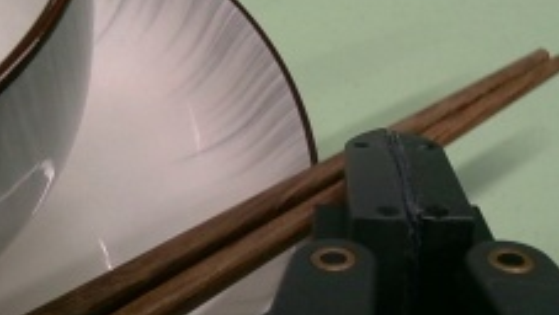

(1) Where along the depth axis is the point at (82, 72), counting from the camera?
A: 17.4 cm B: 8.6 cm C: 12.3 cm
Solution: B: 8.6 cm
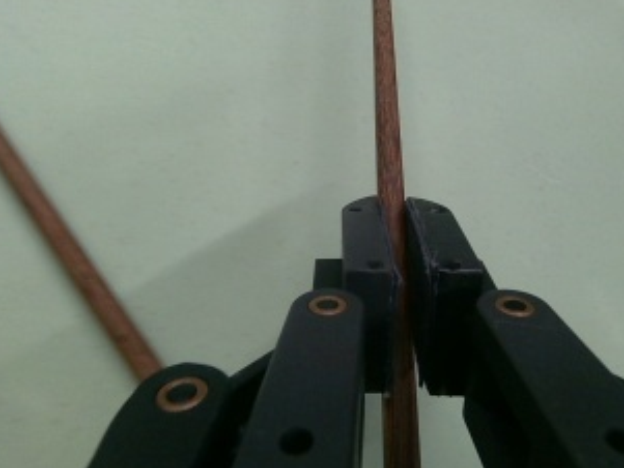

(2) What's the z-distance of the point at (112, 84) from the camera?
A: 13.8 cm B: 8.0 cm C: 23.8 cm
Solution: A: 13.8 cm
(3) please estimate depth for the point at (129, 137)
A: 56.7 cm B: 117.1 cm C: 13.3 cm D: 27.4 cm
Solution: C: 13.3 cm
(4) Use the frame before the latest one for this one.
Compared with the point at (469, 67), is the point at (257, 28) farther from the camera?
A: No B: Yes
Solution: A: No
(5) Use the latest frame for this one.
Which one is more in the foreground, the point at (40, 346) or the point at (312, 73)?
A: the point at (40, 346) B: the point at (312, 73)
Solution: A: the point at (40, 346)
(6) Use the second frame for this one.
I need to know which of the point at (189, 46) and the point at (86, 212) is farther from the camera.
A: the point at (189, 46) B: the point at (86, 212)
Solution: A: the point at (189, 46)
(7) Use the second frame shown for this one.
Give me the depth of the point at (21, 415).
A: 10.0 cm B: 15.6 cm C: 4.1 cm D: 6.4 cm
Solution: A: 10.0 cm
